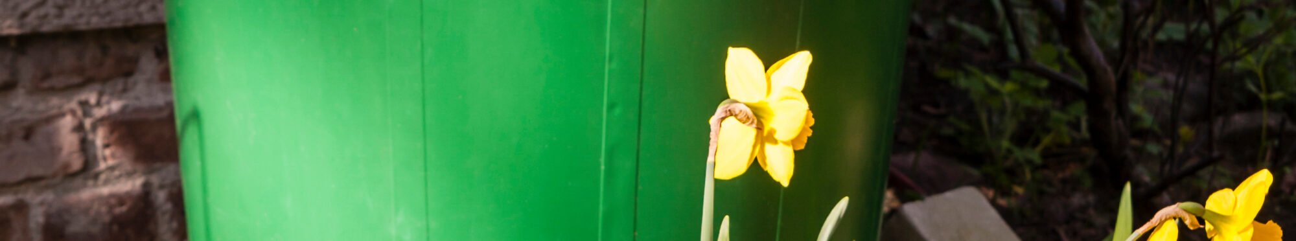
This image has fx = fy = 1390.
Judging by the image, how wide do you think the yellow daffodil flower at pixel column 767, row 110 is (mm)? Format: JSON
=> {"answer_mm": 65}
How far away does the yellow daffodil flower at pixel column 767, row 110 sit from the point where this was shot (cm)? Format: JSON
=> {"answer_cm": 78.8}
